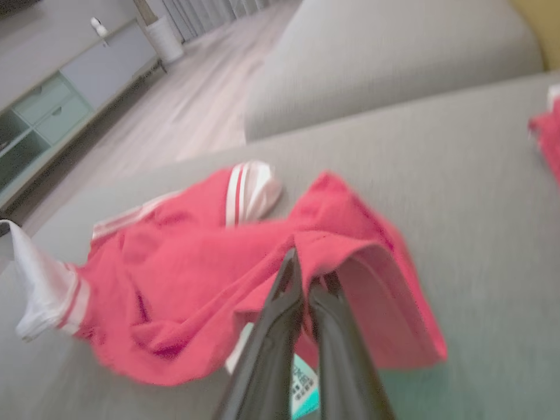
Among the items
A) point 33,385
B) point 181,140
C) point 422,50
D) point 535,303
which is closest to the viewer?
point 535,303

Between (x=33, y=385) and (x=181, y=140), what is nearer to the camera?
(x=33, y=385)

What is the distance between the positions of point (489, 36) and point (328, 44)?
0.986ft

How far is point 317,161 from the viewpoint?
0.324 meters

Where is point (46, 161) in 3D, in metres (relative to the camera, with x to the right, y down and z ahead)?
(-1.500, -0.311, 1.947)

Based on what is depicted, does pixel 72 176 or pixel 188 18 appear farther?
pixel 188 18

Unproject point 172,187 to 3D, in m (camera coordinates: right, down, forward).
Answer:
(-0.154, -0.031, 0.428)

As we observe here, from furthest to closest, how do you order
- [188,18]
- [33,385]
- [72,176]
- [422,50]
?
[188,18], [72,176], [422,50], [33,385]

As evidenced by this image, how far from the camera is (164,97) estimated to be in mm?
2382

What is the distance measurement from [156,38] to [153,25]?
4.15 inches

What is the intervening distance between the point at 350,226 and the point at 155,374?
0.157m

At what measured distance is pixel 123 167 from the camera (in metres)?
1.703

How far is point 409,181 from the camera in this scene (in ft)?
0.810

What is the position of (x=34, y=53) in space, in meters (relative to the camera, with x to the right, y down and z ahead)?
(-1.820, -1.160, 2.263)

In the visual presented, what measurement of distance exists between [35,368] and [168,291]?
217 mm

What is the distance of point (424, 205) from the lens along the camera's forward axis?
222 millimetres

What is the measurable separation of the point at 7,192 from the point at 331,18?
2037mm

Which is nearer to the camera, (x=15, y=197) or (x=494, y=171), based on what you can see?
(x=494, y=171)

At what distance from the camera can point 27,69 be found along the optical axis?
2.205 meters

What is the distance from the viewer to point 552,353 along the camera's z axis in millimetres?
131

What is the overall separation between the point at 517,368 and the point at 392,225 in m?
0.119

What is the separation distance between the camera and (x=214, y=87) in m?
2.051

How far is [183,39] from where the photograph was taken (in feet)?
12.761
